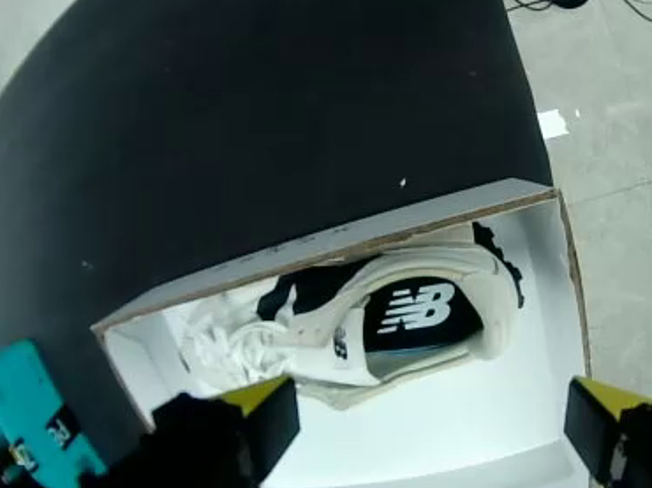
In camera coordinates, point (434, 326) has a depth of ten inches.
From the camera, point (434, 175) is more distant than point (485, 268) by three inches.
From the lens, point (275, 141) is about twelve inches away.
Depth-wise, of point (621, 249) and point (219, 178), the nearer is point (219, 178).
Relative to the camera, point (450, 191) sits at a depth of eleven inches.
